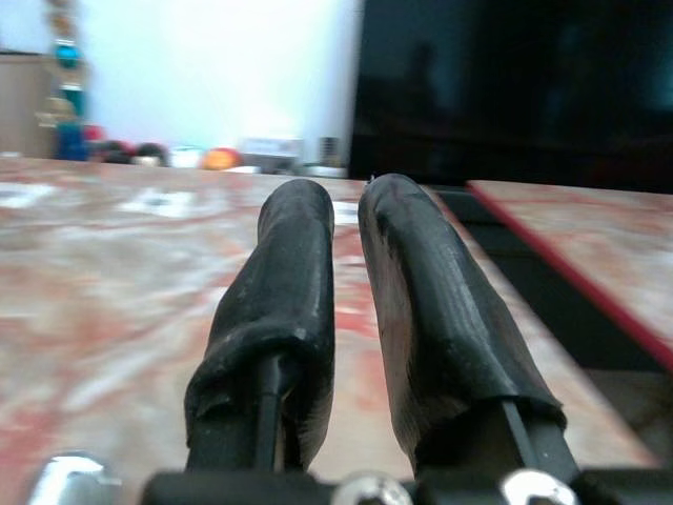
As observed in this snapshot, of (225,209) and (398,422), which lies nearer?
(398,422)

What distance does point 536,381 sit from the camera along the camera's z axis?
0.229ft

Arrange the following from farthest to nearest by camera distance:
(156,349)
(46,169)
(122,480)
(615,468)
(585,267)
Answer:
1. (46,169)
2. (585,267)
3. (156,349)
4. (122,480)
5. (615,468)

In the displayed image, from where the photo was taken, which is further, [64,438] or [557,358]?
[557,358]

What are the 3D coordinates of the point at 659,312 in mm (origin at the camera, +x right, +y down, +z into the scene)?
(332, 64, 428)

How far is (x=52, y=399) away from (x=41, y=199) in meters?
0.471

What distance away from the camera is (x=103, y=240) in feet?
1.680

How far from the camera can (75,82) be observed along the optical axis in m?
1.214

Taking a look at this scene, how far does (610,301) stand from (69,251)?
60.1 centimetres

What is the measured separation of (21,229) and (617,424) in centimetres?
64.2

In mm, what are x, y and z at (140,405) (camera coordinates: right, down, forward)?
(-128, 103, 281)

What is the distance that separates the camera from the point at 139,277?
436mm

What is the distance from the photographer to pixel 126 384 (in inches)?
11.70

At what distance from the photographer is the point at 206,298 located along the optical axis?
1.333 ft

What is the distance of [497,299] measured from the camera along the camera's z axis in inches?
2.72

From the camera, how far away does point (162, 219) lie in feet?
1.931

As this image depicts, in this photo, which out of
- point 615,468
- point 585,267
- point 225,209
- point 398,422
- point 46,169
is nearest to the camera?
point 615,468

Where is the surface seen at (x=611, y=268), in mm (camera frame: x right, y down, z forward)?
(346, 23, 524)

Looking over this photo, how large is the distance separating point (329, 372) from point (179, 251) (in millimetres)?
461

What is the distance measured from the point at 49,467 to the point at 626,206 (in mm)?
1003

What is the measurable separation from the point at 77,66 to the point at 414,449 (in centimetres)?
145.6

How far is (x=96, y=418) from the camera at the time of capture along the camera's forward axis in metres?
0.268

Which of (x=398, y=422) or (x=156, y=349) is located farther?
(x=156, y=349)
